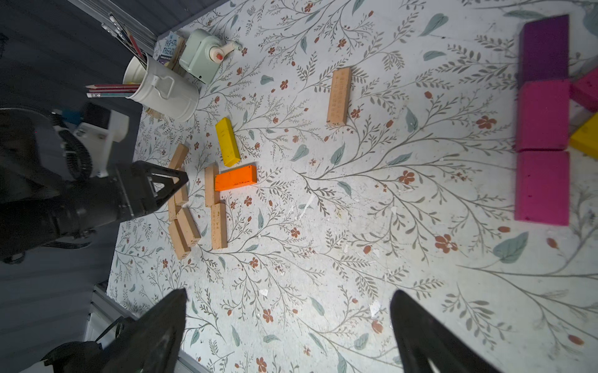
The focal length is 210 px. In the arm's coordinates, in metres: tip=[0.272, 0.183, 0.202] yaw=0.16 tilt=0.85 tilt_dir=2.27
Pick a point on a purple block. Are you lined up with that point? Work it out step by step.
Purple block: pixel (536, 30)
Spot straight below the gripper: (369, 262)
Offset right in the image ≈ 0.175 m
Offset up in the image ≈ 0.213 m
Image right, in the arm's axes = (cos(yaw), sin(yaw)) = (cos(0.16), sin(0.16)) = (0.987, 0.159)
Image up, in the arm's axes = (-sin(yaw), cos(yaw)) = (-0.159, 0.987)
Move = offset right × image right + offset up × image up = 0.175 × (0.987, 0.159) + 0.213 × (-0.159, 0.987) = (0.139, 0.238) m
Goal = tip + move = (0.272, 0.183) + (0.139, 0.238) = (0.411, 0.421) m
Distance to move = √(0.139² + 0.238²) = 0.276 m
Lined up (within 0.02 m)? 0.276 ≥ 0.02, so no
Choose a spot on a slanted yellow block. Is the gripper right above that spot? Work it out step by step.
Slanted yellow block: pixel (231, 157)
Spot straight below the gripper: (369, 262)
Offset right in the image ≈ -0.223 m
Offset up in the image ≈ 0.160 m
Image right, in the arm's axes = (cos(yaw), sin(yaw)) = (cos(0.16), sin(0.16)) = (0.987, 0.159)
Image up, in the arm's axes = (-sin(yaw), cos(yaw)) = (-0.159, 0.987)
Move = offset right × image right + offset up × image up = -0.223 × (0.987, 0.159) + 0.160 × (-0.159, 0.987) = (-0.246, 0.122) m
Goal = tip + move = (0.272, 0.183) + (-0.246, 0.122) = (0.026, 0.305) m
Distance to move = √((-0.246)² + 0.122²) = 0.275 m
Lined up (within 0.02 m)? 0.275 ≥ 0.02, so no
